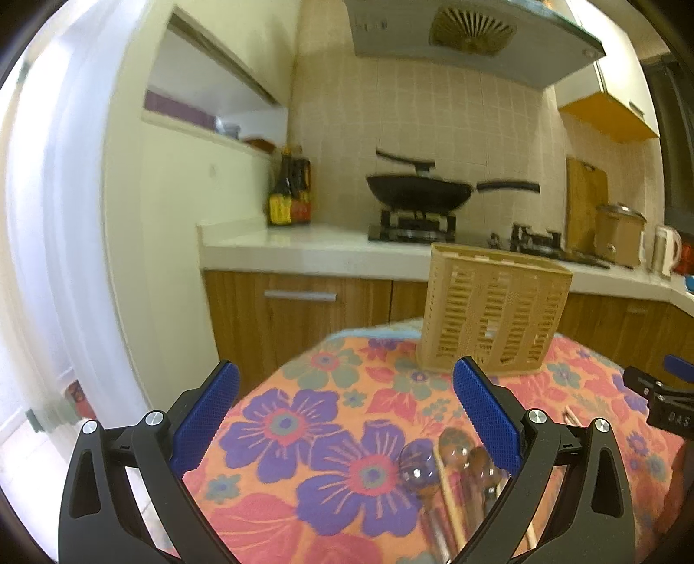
point-to-point distance the point at (363, 482)–the point at (340, 162) (centimeters) ... 103.9
depth at the point at (250, 159) (centimeters) ... 67.7
measured depth of the point at (133, 368) (centimeters) ... 31.0
the point at (459, 290) depth from viewpoint (centimeters) ... 27.0
distance from the point at (459, 290) to the point at (324, 391) (centimeters) ... 18.1
